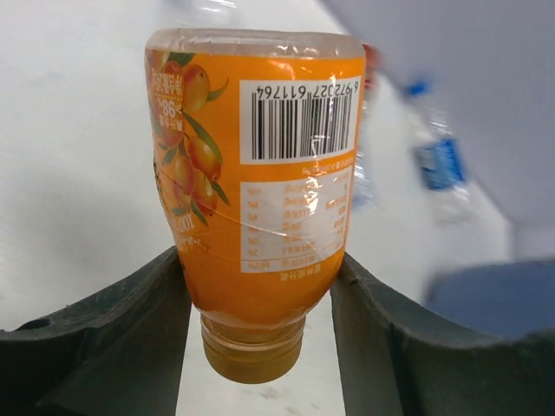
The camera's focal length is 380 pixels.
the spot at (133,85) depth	30.4 centimeters
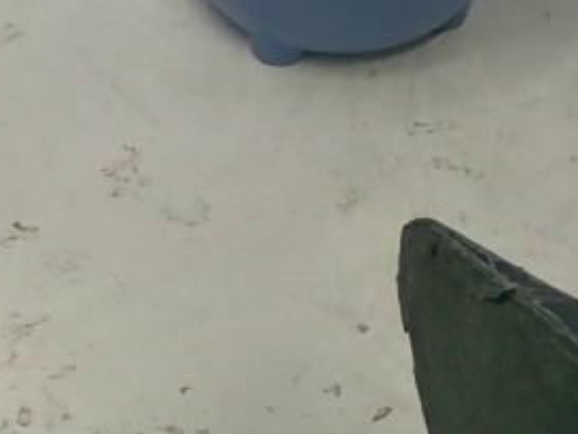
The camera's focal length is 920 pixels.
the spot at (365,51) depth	56.2 centimeters
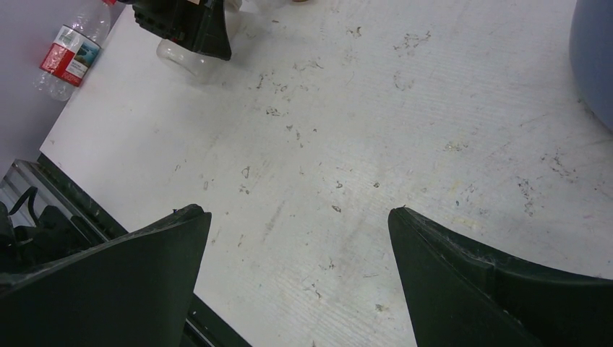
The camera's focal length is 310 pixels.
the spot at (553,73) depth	26.3 centimeters
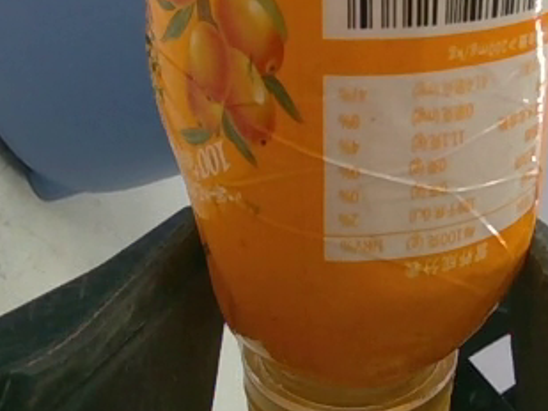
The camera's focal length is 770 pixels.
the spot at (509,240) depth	11.2 centimeters
